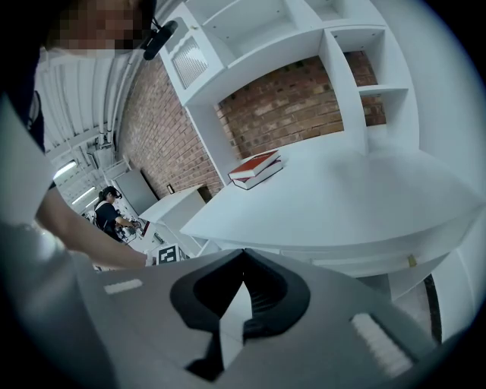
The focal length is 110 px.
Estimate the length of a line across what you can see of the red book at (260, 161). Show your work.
True size ≈ 25.4 cm
Opposite edges: (234, 179), (277, 151)
Apparent size = sqrt((277 - 234)^2 + (179 - 151)^2) = 51 px
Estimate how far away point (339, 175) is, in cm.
29.5
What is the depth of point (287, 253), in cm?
21.8
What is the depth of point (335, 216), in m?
0.196
